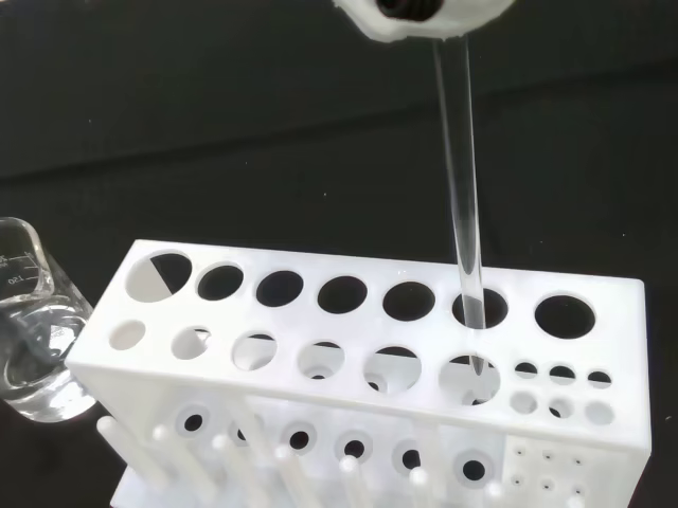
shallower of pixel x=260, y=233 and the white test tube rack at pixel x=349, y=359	the white test tube rack at pixel x=349, y=359
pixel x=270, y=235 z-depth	42.9 cm
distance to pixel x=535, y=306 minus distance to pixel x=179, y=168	-23.7 cm
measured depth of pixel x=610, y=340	23.9 cm
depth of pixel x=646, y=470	29.3 cm
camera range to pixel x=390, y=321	26.0 cm
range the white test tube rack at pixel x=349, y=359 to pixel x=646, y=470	15.1 cm
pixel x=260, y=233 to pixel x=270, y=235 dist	0.8 cm
